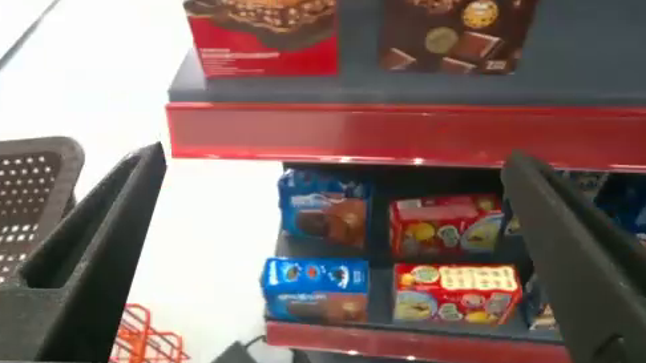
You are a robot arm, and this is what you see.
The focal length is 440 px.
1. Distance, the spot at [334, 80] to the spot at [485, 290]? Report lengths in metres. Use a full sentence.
The Euclidean distance from the spot at [334, 80] to the spot at [485, 290] measures 0.344 m.
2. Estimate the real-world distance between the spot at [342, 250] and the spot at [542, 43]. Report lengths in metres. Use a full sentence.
Measured in 3D, the distance from the spot at [342, 250] to the spot at [542, 43] is 0.406 m.
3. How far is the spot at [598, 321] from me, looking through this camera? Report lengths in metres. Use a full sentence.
In this image, the depth of the spot at [598, 321] is roughly 0.088 m.
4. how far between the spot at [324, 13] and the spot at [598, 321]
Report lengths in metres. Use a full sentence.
distance from the spot at [324, 13] to the spot at [598, 321] is roughly 0.210 m
